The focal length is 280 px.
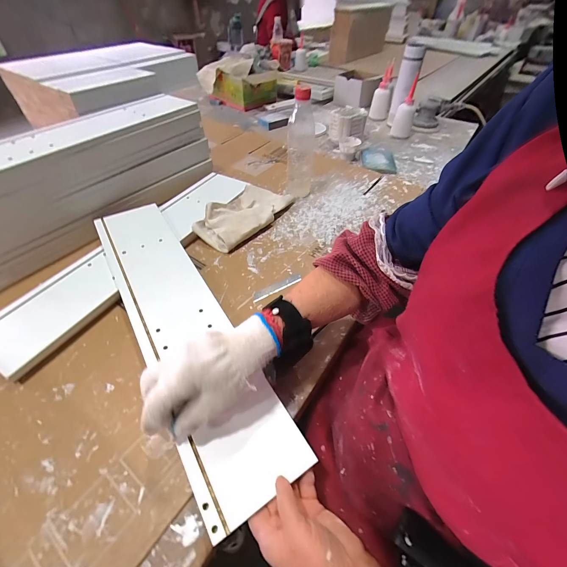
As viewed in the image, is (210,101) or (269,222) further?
(210,101)

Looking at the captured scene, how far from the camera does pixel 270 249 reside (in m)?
0.560

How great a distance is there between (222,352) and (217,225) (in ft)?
1.212

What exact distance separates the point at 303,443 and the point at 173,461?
0.148 meters

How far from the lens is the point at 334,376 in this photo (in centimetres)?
44.2

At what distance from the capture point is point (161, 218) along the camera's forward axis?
0.580 metres

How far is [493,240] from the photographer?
17.4cm

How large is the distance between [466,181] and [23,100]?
8.413 feet

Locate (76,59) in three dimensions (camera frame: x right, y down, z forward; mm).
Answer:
(-1160, -1253, 1575)

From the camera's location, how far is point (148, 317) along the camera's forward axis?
0.408 m

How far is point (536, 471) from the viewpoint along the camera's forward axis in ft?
0.402

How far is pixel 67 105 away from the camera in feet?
4.867

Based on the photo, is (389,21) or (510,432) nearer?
(510,432)

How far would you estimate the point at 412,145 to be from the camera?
36.02 inches

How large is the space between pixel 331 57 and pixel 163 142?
1593mm

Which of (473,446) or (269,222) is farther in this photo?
(269,222)

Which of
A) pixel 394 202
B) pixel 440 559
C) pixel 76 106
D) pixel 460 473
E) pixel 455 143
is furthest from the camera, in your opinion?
pixel 76 106

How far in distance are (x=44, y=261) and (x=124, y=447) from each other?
1.283 ft

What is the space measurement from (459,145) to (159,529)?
1124mm

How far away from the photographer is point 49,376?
1.248 ft

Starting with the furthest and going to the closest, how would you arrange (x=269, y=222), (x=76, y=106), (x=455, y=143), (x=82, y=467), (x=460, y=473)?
1. (x=76, y=106)
2. (x=455, y=143)
3. (x=269, y=222)
4. (x=82, y=467)
5. (x=460, y=473)

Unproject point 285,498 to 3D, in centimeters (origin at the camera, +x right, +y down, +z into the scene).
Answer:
(0.2, 19.6, 25.7)

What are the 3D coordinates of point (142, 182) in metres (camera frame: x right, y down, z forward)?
(-0.305, -0.218, 0.608)
